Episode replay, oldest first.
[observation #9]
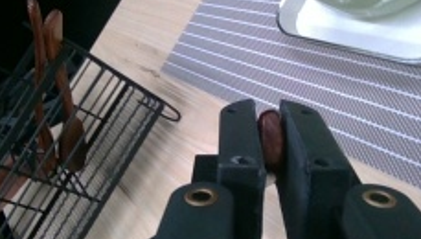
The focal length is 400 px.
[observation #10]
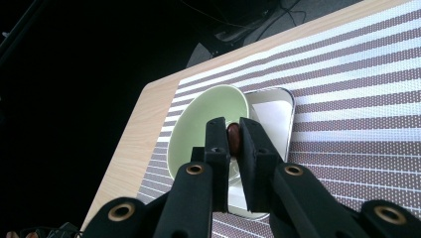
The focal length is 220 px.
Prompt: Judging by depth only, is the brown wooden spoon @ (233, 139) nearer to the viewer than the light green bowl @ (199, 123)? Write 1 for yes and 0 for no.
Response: 1

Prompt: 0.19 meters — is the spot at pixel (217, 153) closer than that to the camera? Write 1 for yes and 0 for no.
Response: 1

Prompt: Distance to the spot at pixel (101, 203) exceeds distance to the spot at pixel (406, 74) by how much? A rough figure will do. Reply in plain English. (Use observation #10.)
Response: Around 0.31 meters, I think.

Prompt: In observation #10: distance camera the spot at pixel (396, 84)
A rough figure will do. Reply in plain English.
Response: Around 0.19 meters.

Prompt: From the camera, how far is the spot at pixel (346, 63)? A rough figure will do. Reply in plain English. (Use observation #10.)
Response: I'd estimate 0.23 meters.

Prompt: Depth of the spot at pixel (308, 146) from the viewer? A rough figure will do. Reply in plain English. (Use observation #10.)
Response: Maybe 0.22 meters.

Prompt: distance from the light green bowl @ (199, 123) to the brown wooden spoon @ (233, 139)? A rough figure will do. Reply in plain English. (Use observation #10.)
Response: Best guess: 0.19 meters.

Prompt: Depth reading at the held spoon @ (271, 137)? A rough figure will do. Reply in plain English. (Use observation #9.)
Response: About 0.10 meters.

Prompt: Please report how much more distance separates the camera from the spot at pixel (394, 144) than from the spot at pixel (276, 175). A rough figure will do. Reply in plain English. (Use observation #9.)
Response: The gap is 0.13 meters.

